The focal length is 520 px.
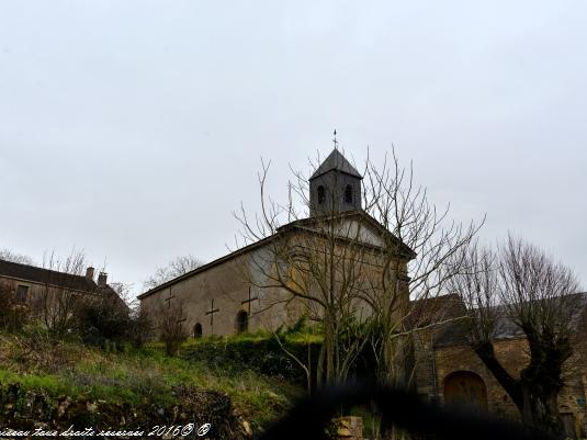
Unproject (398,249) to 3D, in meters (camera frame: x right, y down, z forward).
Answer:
(2.09, 0.59, 10.42)

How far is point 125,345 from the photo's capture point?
47.3 ft

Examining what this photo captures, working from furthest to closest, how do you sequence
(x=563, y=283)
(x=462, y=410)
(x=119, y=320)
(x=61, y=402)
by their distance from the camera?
(x=563, y=283) > (x=119, y=320) > (x=61, y=402) > (x=462, y=410)

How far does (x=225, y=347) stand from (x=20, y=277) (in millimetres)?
27665

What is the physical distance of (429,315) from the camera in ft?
37.6

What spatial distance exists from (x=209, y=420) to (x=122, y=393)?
1.63 m

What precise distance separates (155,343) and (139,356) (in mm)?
3651

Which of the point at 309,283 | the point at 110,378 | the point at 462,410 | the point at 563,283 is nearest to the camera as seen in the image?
the point at 462,410

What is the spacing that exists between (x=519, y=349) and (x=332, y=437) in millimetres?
23123

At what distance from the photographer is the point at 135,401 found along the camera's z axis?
338 inches

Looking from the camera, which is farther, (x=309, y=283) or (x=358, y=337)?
(x=309, y=283)

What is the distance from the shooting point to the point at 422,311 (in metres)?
12.1

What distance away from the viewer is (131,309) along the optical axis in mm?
15947

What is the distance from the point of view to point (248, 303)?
2357 cm

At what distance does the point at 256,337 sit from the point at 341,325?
7401 mm

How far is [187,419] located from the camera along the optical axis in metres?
8.92

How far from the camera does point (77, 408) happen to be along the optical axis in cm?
766

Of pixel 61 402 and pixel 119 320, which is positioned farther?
pixel 119 320

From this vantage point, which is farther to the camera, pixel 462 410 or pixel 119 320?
pixel 119 320

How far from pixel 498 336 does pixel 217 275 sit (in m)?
13.2

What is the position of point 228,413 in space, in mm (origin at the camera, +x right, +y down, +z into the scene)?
(-1198, 3572, 9585)

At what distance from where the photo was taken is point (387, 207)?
10.3m

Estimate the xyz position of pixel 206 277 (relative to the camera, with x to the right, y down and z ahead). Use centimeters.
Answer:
(-451, 296, 2689)
